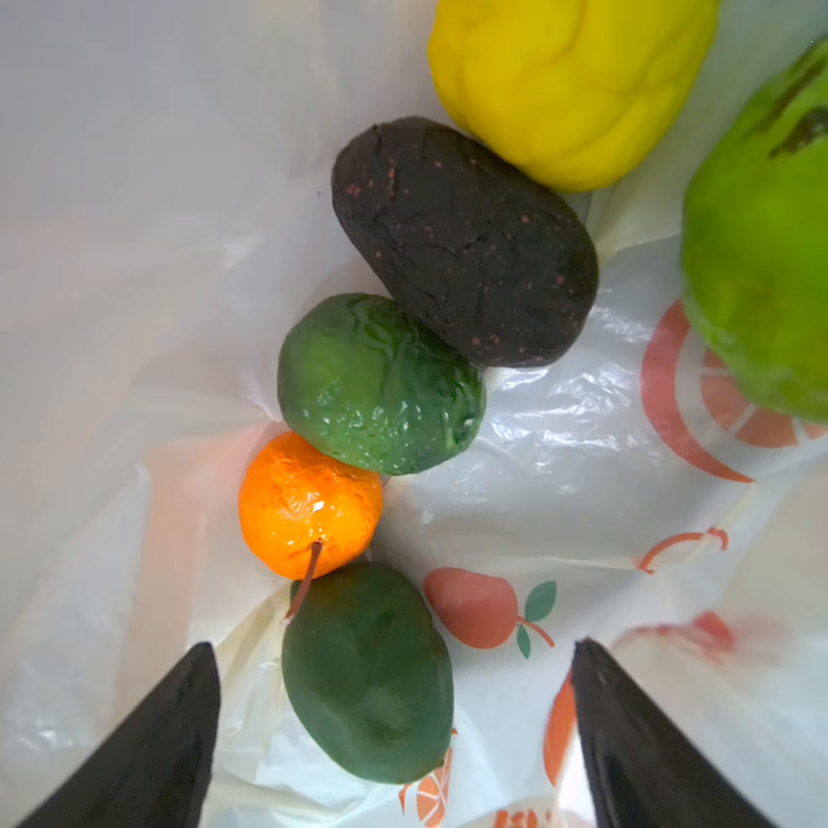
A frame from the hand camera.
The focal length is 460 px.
hey, could you tell me where the dark avocado is compared to the gripper's fingertips? i'd like x, y, z in cm, with the camera's axes being x forward, y right, z down.
(2.8, 1.7, -8.9)
